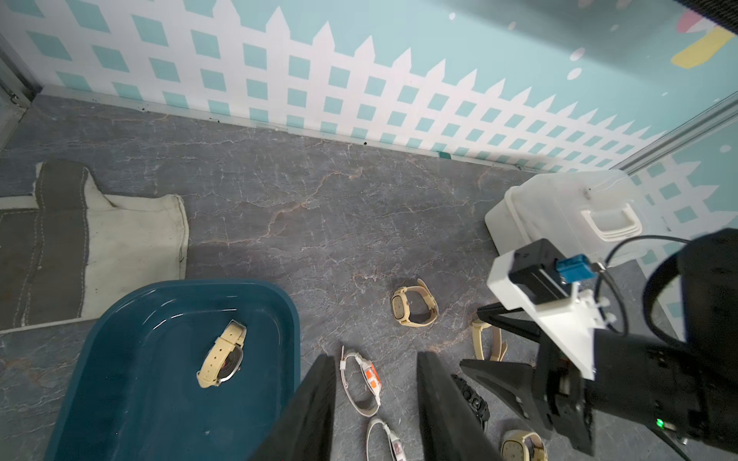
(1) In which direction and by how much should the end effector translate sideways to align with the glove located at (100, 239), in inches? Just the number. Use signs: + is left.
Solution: 11.8
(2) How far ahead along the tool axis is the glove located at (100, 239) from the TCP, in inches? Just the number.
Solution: 7.2
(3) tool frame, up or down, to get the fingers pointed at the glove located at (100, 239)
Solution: down
